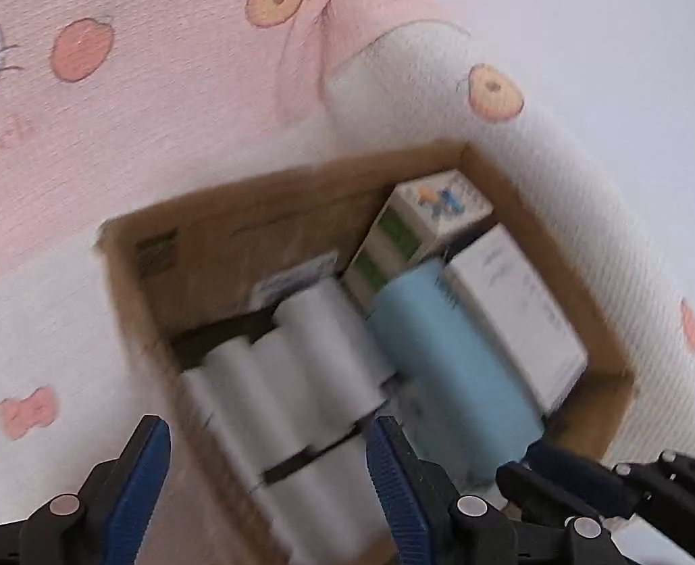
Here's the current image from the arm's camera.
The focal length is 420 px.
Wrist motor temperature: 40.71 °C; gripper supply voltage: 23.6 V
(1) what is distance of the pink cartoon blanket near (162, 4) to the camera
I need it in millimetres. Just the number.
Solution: 325
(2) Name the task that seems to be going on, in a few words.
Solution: Picking or packing items in a box
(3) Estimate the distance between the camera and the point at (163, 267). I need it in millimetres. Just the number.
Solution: 233
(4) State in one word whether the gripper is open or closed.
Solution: Open
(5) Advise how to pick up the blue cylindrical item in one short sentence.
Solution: Grip it gently around its sides and lift it straight up so it clears the items packed beside it.
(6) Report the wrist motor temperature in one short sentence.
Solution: The wrist motor temperature is 40.71 °C.
